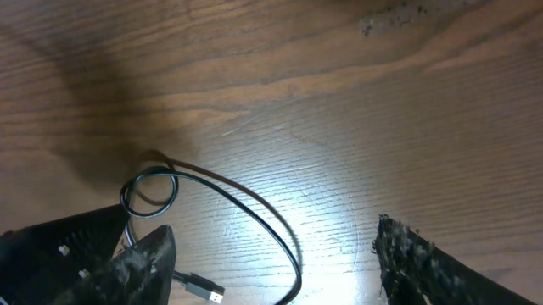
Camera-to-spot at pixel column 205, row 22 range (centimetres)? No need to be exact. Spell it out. Twenty-two centimetres.
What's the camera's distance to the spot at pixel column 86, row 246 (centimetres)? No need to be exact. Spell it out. Nineteen centimetres.
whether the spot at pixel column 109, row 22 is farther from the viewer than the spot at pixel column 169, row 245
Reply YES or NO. YES.
